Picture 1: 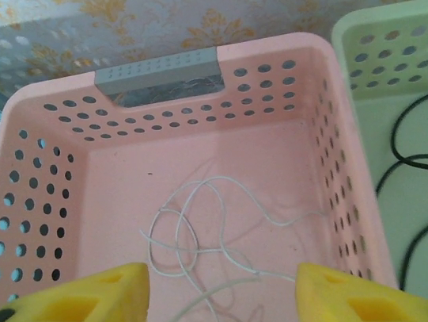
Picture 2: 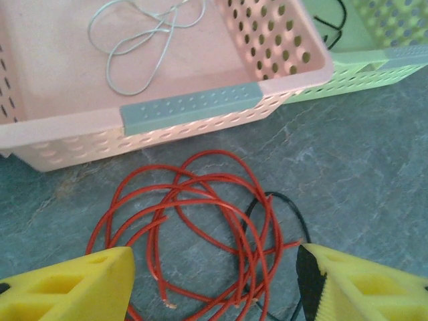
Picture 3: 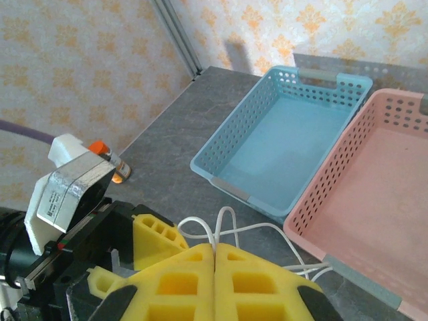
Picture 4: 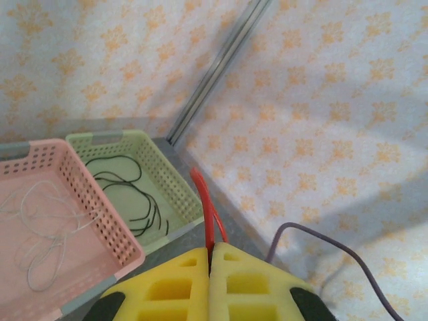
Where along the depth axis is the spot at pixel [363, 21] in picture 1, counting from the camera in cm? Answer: 17.4
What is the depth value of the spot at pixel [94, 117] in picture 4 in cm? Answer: 61.7
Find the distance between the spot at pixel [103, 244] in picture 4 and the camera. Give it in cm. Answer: 49.5
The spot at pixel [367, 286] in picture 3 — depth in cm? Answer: 27.5
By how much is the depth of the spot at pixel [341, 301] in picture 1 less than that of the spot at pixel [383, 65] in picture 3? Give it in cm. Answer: 38.8
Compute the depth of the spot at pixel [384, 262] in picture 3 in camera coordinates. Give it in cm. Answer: 34.9
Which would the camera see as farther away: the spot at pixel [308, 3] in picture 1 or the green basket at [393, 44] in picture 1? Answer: spot at pixel [308, 3] in picture 1
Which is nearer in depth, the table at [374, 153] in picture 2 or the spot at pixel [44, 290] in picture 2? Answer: spot at pixel [44, 290] in picture 2
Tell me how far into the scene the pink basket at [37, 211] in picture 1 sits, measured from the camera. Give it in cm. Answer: 21.5
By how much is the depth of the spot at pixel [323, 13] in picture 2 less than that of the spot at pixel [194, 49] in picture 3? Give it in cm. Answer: 48.7
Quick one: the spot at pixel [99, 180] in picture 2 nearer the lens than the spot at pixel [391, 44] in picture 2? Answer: yep
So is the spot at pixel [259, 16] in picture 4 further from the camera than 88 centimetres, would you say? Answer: nope
